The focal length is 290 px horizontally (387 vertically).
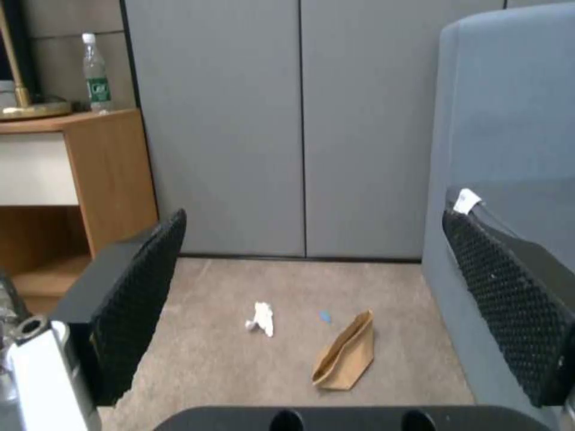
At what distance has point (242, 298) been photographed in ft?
3.098

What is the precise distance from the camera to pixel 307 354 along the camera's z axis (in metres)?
0.747

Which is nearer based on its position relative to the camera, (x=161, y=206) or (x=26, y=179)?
(x=26, y=179)

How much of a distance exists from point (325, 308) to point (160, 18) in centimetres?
84.8

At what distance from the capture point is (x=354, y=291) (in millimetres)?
949

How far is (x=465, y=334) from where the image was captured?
1.997 ft

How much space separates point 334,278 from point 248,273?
0.307 m

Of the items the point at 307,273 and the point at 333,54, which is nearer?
the point at 333,54

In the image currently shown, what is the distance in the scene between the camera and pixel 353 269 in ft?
3.465

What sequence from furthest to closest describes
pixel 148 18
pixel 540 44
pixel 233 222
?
pixel 233 222 → pixel 148 18 → pixel 540 44

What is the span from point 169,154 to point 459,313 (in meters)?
0.967

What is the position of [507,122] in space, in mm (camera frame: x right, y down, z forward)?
(511, -163, 672)

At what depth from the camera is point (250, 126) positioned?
3.236 feet

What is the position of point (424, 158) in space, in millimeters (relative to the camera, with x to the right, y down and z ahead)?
(436, -136, 931)

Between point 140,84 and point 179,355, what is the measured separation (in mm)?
687

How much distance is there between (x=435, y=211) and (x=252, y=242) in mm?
642

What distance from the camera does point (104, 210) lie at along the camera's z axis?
0.855 m

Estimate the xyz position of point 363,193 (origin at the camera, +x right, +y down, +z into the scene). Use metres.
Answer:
(0.259, -0.057, 1.004)

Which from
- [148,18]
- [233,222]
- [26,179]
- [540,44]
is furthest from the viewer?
[233,222]

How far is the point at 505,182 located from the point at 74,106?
52.67 inches

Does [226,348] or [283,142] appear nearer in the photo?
[226,348]

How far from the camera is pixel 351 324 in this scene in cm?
76.5

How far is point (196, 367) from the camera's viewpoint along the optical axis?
2.397 feet
